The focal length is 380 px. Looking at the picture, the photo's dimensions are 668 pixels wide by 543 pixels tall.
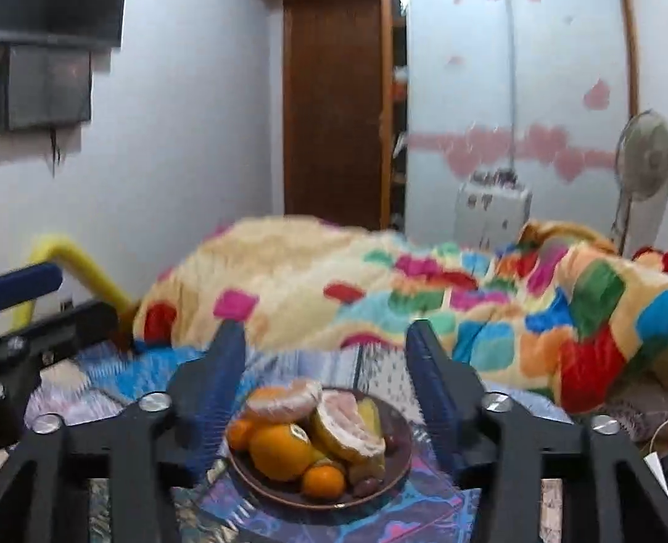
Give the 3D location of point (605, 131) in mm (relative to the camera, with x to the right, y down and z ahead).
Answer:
(1564, -751, 1665)

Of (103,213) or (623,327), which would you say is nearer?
(623,327)

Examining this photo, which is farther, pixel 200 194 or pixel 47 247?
pixel 200 194

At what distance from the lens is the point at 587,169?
1.775m

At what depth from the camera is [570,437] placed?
0.071m

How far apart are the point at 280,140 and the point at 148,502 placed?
3.049 metres

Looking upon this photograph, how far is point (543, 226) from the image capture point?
3.454 feet

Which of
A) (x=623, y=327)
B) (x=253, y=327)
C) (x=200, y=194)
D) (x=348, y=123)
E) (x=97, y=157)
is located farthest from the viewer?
(x=348, y=123)

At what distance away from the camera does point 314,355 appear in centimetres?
64.2

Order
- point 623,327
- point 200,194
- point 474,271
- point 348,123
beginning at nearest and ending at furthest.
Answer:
point 623,327 → point 474,271 → point 200,194 → point 348,123

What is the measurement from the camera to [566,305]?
2.369 feet

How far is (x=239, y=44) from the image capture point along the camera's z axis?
2193mm

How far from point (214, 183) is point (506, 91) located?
1813mm

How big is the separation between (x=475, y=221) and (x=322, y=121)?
1.548 meters

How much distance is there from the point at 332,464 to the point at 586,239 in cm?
102.0

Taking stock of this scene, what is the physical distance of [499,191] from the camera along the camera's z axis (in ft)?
5.511

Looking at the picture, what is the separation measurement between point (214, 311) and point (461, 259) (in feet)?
2.465

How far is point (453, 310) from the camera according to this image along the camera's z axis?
30.08 inches

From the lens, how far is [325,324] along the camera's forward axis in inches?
29.13

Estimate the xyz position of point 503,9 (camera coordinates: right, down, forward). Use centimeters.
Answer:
(98.0, -144.3, 161.9)

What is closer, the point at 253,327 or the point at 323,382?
the point at 323,382

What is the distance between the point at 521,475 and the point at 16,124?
1408 millimetres

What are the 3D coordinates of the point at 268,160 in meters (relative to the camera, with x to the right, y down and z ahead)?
(-0.520, -0.874, 2.892)
